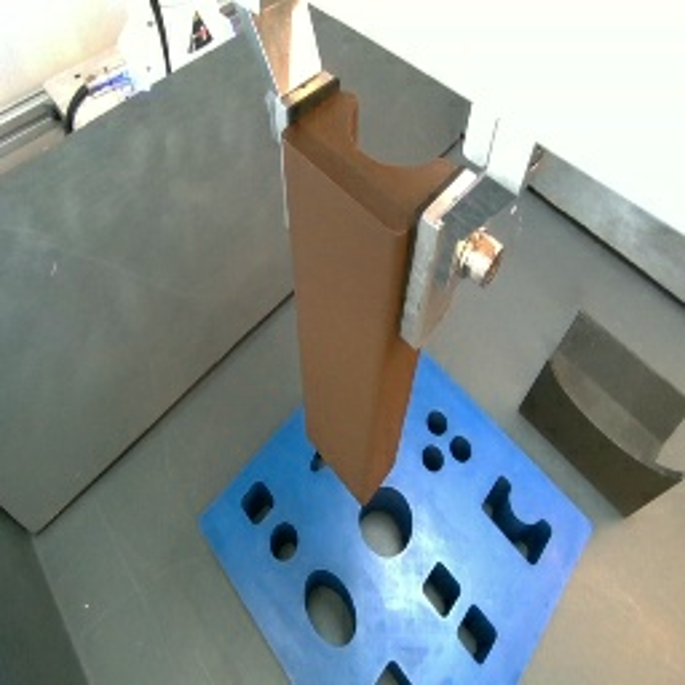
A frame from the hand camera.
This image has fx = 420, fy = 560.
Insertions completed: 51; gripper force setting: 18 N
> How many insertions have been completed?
51 insertions
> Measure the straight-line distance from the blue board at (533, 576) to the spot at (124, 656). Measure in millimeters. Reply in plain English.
From the blue board at (533, 576) to the spot at (124, 656) it is 324 millimeters.
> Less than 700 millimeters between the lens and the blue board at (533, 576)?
yes
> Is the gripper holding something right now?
Yes, the gripper is holding an object between its fingers.
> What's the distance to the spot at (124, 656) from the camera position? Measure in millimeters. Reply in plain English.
The distance from the camera to the spot at (124, 656) is 332 millimeters.
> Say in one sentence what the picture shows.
A robot gripper holds a notched brown block above a blue board with differently shaped cutouts, inside a grey-walled work area.
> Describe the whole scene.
A gripper with metal fingers holds a long brown block with a curved notch in its side. Below it, a blue board with holes of various shapes lies on a grey surface, and a dark block with a curved cutout sits to the right. Dark grey panels stand around the area, with some equipment and cables visible at the top left.
